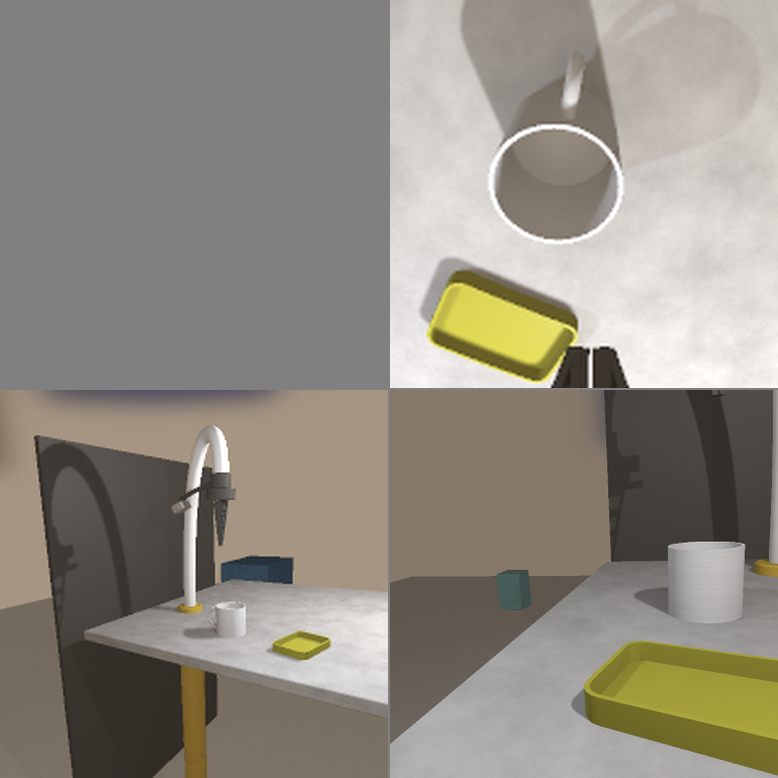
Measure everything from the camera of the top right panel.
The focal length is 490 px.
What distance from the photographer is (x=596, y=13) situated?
0.337 m

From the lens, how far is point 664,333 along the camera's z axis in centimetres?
48.9

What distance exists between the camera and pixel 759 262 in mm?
444

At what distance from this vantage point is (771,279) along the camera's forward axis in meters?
0.455

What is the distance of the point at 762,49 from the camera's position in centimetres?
34.6

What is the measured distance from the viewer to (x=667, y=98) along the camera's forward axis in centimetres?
36.8
